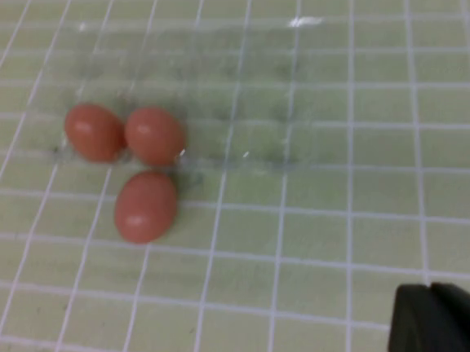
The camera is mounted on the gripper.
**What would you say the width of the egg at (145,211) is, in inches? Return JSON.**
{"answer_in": 1.7}

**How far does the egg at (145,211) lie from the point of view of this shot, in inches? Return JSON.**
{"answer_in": 13.2}

